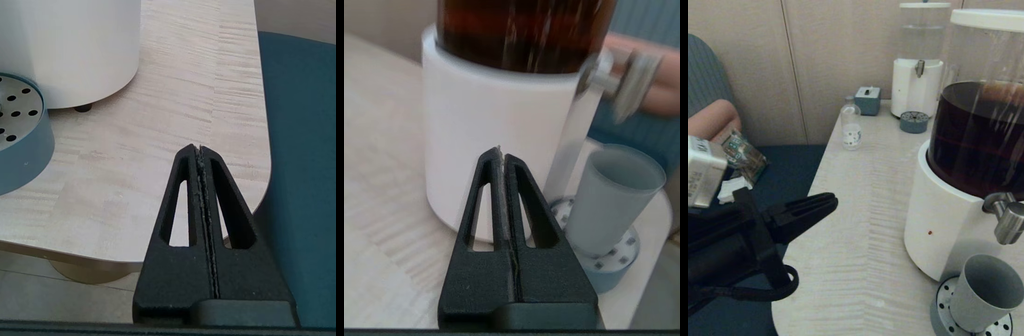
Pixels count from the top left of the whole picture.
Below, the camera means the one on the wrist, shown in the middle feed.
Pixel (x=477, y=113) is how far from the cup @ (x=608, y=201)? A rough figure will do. 16 cm.
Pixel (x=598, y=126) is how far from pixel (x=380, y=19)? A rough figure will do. 101 cm.
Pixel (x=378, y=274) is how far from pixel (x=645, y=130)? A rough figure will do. 110 cm.
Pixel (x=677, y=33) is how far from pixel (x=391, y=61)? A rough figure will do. 88 cm.
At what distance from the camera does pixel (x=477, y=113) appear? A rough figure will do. 30 cm.
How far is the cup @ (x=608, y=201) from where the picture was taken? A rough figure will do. 32 cm.
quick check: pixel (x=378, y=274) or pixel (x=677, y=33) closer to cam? Pixel (x=378, y=274).
